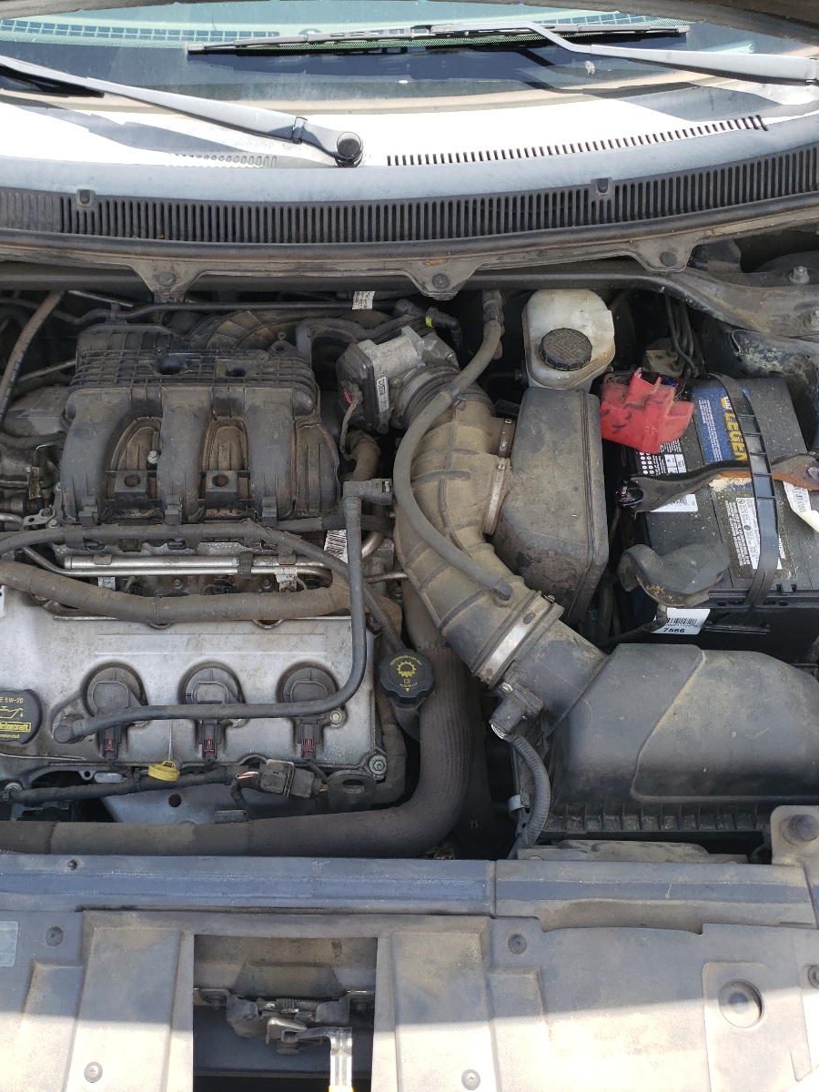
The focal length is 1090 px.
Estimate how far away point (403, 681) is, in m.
1.161
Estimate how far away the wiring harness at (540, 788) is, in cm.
107.0
